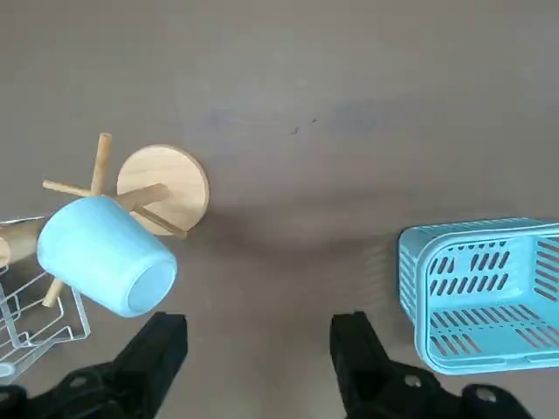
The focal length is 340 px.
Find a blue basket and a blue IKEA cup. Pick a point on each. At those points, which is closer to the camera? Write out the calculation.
Blue basket: at (480, 279), depth: about 60.1 cm
Blue IKEA cup: at (92, 244), depth: about 24.0 cm
Comparison: 24.0 < 60.1
Answer: blue IKEA cup
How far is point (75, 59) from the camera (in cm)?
51.9
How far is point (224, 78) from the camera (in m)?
0.528
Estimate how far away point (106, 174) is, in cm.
55.4
